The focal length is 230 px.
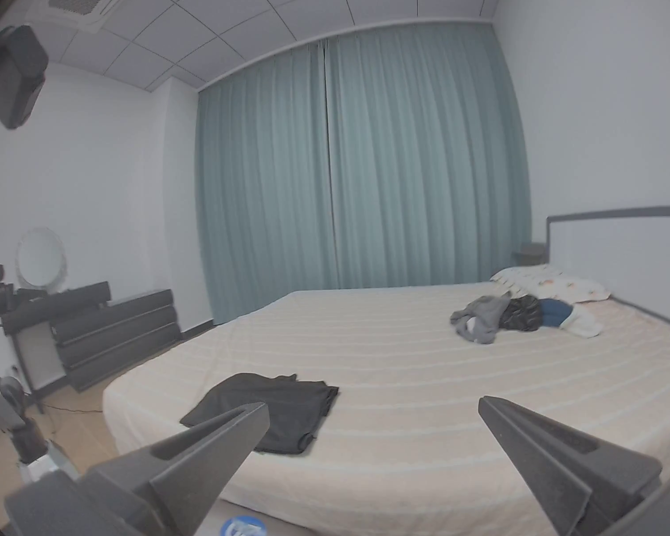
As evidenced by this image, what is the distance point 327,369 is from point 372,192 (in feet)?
5.13

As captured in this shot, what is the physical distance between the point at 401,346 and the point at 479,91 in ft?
7.20

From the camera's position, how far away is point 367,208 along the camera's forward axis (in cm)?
187.5

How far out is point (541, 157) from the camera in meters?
1.21

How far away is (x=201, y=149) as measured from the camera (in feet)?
7.94

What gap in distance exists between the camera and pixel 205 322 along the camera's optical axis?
8.104 ft

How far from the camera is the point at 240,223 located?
90.66 inches

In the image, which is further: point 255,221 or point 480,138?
point 255,221

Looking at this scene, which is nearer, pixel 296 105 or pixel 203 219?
pixel 296 105

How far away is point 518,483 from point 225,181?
2.86 m

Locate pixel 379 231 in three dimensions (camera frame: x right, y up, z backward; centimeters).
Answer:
(36.4, 30.5, -186.6)

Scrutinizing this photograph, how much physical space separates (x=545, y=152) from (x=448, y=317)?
4.886 feet

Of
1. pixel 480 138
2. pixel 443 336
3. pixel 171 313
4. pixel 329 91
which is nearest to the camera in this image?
pixel 443 336

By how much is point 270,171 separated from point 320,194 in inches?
23.18

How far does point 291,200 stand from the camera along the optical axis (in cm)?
207.6

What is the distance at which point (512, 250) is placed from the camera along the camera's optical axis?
1.60 m

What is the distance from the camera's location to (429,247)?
5.764ft

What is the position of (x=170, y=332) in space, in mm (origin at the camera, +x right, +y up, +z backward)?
(-1694, -604, -2049)

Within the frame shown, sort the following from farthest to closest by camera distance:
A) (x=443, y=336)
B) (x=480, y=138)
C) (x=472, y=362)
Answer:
(x=480, y=138) > (x=443, y=336) > (x=472, y=362)

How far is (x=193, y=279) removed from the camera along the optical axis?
240.6cm

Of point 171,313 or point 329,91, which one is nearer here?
point 329,91

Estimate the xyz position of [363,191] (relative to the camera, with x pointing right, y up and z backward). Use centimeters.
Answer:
(22.5, 63.3, -186.9)

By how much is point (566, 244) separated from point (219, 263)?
3063 millimetres
